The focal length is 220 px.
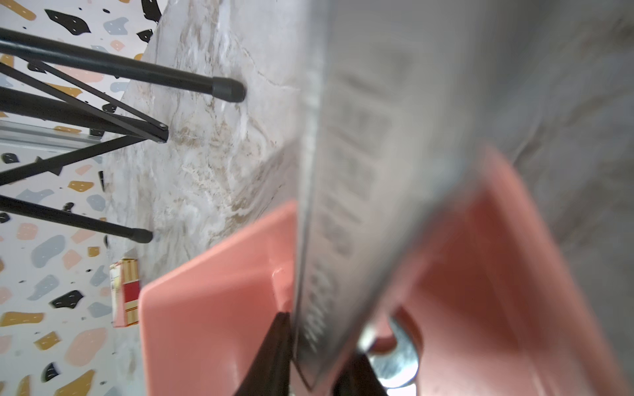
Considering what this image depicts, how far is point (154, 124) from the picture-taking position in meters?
0.27

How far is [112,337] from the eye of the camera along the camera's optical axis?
0.47m

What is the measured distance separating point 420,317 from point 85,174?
0.74 m

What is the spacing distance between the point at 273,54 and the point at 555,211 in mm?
192

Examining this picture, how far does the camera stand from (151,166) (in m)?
0.33

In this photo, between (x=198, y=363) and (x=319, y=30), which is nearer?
(x=198, y=363)

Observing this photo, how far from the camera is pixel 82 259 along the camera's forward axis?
479 millimetres

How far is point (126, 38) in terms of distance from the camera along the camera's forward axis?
14.65 inches

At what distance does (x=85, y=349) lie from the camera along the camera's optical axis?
43.8cm

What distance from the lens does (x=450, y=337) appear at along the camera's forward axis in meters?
0.10

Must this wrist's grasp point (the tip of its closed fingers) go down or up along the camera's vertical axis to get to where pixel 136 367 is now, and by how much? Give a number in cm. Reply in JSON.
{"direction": "down", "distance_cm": 20.5}

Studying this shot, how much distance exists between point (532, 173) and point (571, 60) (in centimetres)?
4.0

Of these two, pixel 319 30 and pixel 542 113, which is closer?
pixel 542 113

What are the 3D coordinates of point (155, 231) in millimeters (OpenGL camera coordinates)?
(-227, -47, -320)

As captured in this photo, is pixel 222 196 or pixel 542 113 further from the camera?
pixel 222 196

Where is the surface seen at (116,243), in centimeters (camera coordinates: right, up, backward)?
(-38.6, -8.6, -43.5)

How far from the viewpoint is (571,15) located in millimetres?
83

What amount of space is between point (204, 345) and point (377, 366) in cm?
9.4

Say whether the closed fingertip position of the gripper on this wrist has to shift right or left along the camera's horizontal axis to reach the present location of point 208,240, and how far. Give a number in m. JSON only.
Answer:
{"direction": "left", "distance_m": 0.112}

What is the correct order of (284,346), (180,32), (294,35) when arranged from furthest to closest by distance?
(180,32) > (294,35) > (284,346)

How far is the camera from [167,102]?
0.30 meters

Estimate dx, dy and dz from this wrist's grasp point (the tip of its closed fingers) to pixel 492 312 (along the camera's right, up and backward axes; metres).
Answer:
(0.077, 0.004, 0.000)

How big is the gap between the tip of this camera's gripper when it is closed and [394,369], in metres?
0.06

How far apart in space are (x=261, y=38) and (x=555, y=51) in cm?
18.5

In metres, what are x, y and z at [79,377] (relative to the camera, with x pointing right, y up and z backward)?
(-0.444, -0.321, -0.421)

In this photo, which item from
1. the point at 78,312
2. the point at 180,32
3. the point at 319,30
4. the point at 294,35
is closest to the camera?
the point at 319,30

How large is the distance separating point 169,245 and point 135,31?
34.3 cm
